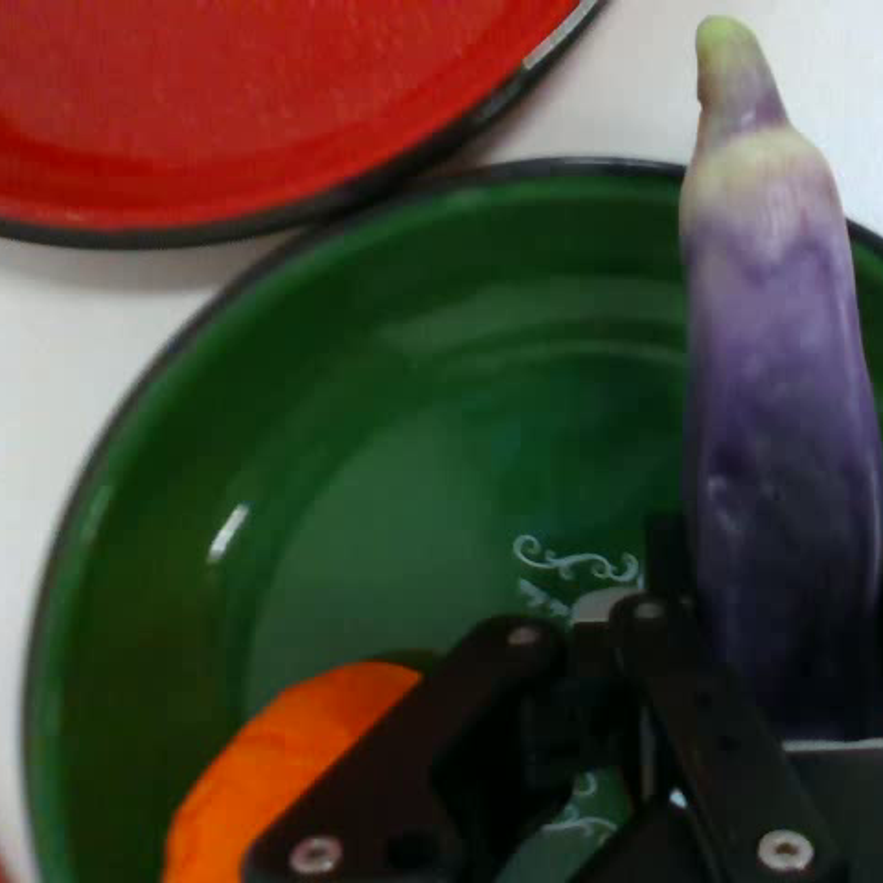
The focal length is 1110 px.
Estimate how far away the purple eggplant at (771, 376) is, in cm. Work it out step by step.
True span ≈ 2.5 cm
Edges: (688, 380), (866, 373)
Span in the image = √((866 − 688)² + (380 − 373)²) = 178 px
Distance = focal length × true span / span in the image = 1110 × 2.5 / 178 = 15.6 cm
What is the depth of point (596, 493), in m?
0.240
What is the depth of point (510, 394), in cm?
24.1
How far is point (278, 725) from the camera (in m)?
0.198
